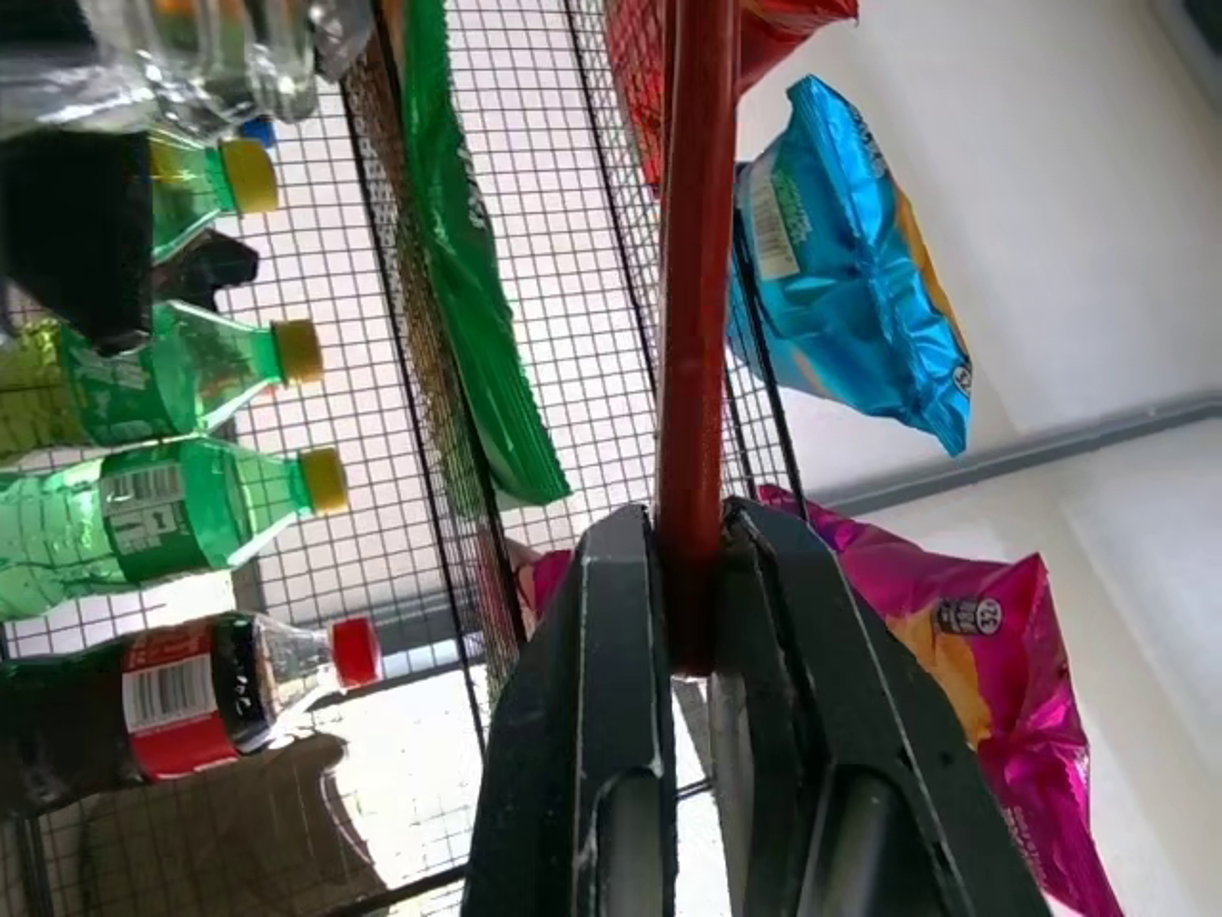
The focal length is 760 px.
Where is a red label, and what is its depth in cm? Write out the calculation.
Position in the image: (176, 726)
Edges: (159, 631), (188, 771)
Apparent span = sqrt((188 - 159)**2 + (771 - 631)**2) = 143 px
Actual span ~ 5.5 cm
Distance = focal length * actual span / apparent span = 760 * 5.5 / 143 = 29.2 cm
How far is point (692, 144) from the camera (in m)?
0.082
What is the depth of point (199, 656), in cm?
28.8
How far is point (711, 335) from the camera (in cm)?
8.2
